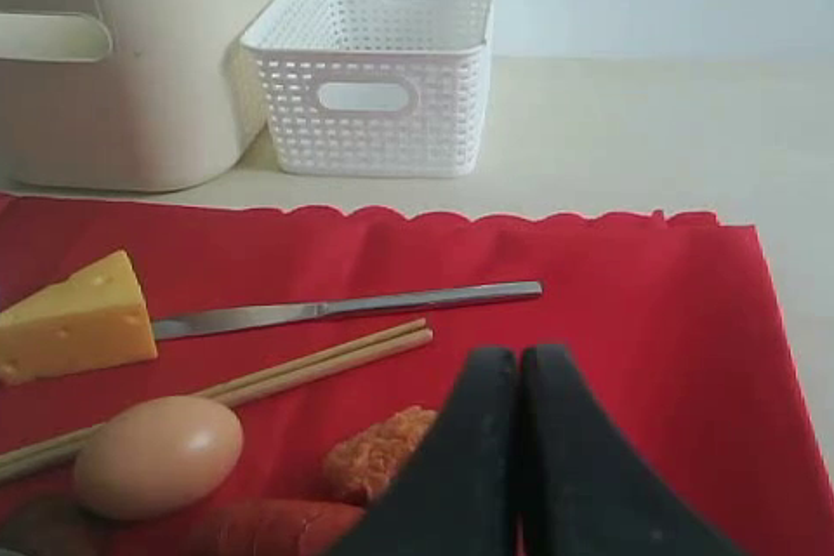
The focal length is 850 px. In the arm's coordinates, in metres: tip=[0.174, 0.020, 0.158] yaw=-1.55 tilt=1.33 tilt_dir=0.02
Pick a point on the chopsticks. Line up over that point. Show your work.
Chopsticks: pixel (303, 370)
Where the gripper would land: below the image
Offset right in the image ~ -0.089 m
Offset up in the image ~ 0.189 m
Image right, in the arm's axes = (cos(yaw), sin(yaw)) = (cos(-1.55), sin(-1.55)) = (0.021, -1.000)
Image up, in the arm's axes = (-sin(yaw), cos(yaw)) = (1.000, 0.021)
Move = offset right * image right + offset up * image up = -0.089 * (0.021, -1.000) + 0.189 * (1.000, 0.021) = (0.187, 0.093) m
New position = tip + move = (0.174, 0.020) + (0.187, 0.093) = (0.361, 0.113) m
Length of the move = sqrt(0.187**2 + 0.093**2) = 0.209 m
Lined up before the move (within 0.02 m)? 0.209 >= 0.02, so no
